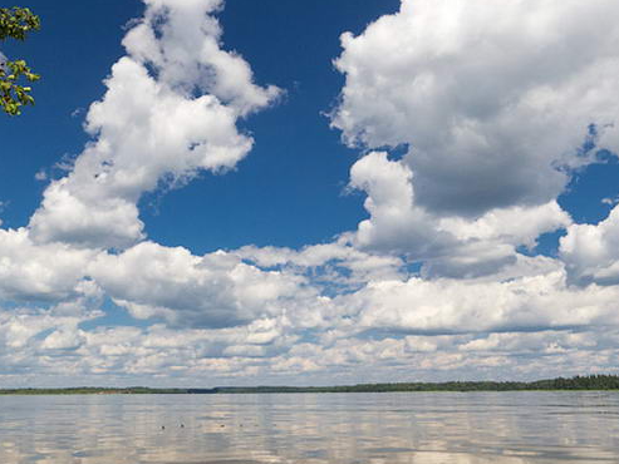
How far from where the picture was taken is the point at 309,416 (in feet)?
227

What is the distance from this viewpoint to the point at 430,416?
68.8 meters

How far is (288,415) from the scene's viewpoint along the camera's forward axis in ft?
242

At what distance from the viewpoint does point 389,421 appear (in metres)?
57.4

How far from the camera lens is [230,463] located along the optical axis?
2374 centimetres

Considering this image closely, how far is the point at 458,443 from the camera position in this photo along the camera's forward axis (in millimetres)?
34577

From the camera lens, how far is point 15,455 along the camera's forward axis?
25619mm

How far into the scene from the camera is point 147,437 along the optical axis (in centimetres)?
3806
